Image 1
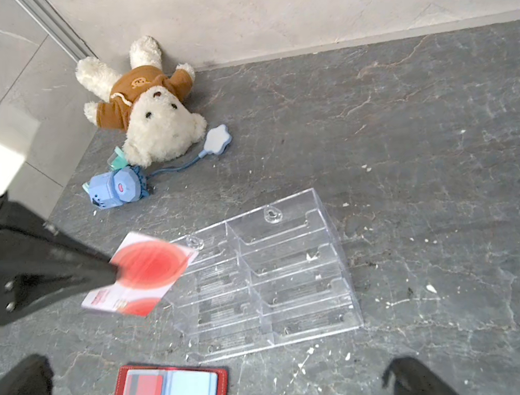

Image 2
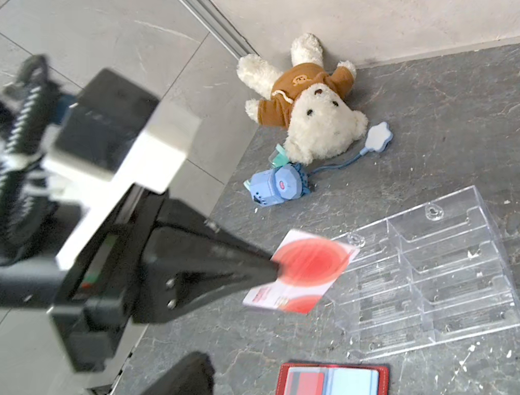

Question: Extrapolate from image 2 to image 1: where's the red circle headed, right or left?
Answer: Left

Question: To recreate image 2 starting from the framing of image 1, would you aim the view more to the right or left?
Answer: Left

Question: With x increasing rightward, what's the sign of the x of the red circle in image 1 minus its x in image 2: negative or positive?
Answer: Negative

